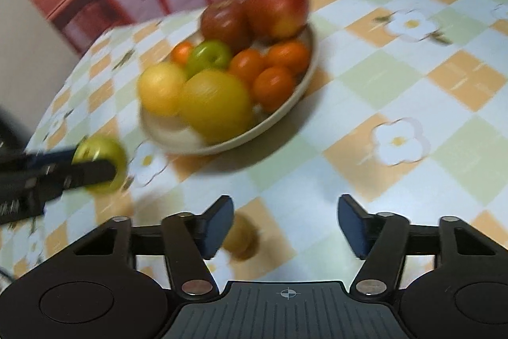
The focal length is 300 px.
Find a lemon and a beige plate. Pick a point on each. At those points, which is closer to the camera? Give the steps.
Lemon: pixel (215, 103), depth ≈ 21.6 cm
Beige plate: pixel (167, 132), depth ≈ 27.8 cm
Compare the depths: 21.6 < 27.8
Closer to the camera: lemon
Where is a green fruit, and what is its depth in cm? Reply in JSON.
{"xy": [211, 53], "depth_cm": 26.4}
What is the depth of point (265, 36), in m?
0.258
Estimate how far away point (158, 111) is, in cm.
26.5
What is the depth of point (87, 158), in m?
0.174
